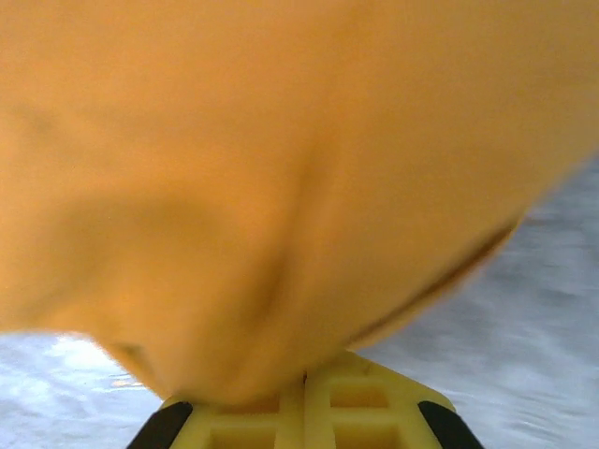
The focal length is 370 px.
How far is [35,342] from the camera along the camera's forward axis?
11.4cm

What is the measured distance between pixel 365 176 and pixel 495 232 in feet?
0.143

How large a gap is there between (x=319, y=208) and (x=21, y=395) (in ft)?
0.369

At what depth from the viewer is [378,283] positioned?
0.336ft

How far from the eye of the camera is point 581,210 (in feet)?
0.364

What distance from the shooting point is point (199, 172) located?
0.107 meters

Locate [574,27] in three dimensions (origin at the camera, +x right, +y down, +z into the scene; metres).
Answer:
(0.080, -0.058, 0.106)

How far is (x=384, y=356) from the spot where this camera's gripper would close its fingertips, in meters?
0.034

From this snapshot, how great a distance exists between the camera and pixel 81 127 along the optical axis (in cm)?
11.0

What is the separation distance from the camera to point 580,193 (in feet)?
0.362

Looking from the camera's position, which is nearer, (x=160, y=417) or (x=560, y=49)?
(x=160, y=417)

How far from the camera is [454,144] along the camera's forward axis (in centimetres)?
10.8

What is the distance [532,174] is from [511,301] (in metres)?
0.040

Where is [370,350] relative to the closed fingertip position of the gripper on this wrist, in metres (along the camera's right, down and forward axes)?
(0.021, 0.004, 0.022)

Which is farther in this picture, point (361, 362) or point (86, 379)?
point (86, 379)

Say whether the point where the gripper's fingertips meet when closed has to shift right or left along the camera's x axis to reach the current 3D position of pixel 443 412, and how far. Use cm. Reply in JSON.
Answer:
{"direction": "right", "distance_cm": 2.3}

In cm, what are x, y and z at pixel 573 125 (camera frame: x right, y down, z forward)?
(8.1, -3.0, 10.8)

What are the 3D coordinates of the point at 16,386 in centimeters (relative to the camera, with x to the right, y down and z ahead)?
(-9.1, 5.2, 11.6)

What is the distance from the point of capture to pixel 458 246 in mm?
107

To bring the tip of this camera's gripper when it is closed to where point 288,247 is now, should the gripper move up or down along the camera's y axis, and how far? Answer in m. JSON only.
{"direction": "up", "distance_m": 0.029}

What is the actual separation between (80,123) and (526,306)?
14.9 centimetres

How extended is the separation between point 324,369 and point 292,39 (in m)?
0.091

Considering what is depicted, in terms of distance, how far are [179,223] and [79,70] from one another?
0.057m

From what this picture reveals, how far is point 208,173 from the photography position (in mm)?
107

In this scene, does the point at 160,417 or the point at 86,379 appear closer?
the point at 160,417
